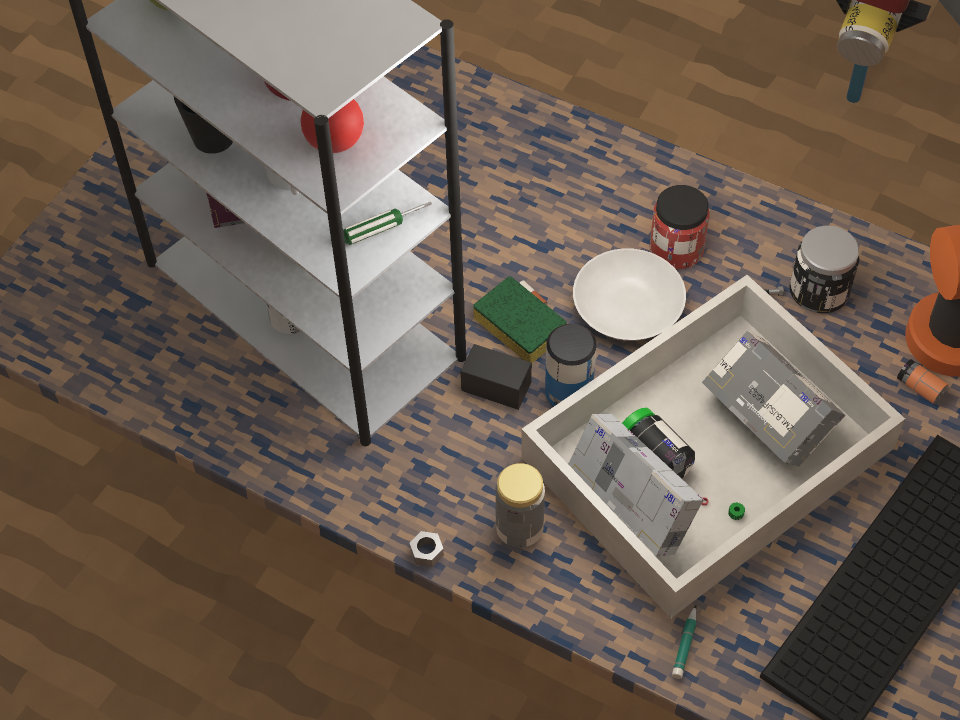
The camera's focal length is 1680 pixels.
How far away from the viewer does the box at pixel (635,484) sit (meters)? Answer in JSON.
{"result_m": 2.11}

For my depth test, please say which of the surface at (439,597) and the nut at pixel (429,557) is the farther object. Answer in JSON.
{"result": "surface at (439,597)"}

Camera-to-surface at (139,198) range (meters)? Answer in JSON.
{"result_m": 2.30}

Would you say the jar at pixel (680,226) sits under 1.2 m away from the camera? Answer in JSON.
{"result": false}

